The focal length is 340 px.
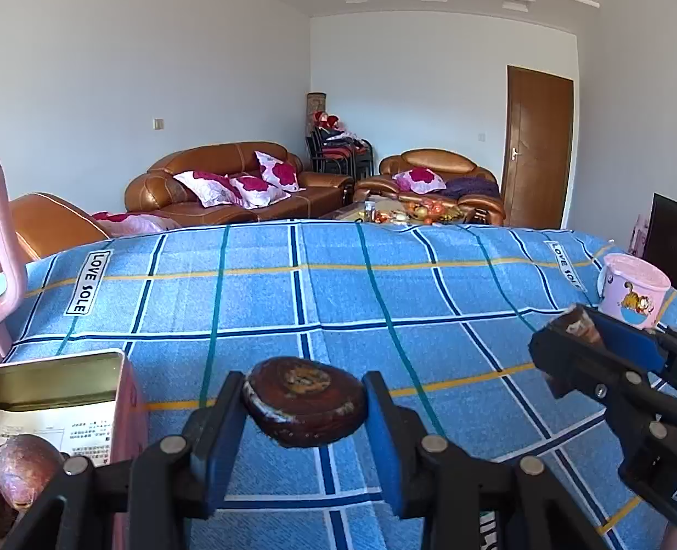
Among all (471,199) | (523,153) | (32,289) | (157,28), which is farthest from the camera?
(523,153)

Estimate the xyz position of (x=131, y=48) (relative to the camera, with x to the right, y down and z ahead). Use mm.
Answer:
(-1484, -1766, 1743)

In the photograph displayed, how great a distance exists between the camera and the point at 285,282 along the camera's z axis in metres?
0.327

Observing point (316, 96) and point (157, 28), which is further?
point (316, 96)

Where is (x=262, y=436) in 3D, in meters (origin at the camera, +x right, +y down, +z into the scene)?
(-0.045, 0.099, 0.184)

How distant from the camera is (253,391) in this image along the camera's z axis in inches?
3.87

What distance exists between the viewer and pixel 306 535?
0.416 feet

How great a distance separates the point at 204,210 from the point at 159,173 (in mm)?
597

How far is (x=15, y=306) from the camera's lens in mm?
205

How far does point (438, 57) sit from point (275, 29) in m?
1.979

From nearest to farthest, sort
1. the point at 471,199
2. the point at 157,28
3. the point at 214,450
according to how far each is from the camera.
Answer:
the point at 214,450
the point at 157,28
the point at 471,199

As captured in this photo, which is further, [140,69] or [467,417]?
[140,69]

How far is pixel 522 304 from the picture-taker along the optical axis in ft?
1.129

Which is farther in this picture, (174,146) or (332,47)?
(332,47)

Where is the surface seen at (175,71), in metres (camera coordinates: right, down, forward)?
(-1.300, -1.750, 2.193)

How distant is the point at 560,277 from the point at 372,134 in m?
4.075

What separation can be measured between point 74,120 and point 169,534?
250.9 centimetres

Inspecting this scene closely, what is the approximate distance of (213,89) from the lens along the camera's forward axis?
8.626 ft

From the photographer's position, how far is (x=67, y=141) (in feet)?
5.035

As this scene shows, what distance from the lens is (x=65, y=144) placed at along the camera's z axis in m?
1.526

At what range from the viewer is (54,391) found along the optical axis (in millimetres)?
168

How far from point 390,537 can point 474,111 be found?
4.322 metres

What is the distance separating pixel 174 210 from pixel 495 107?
369.5 cm
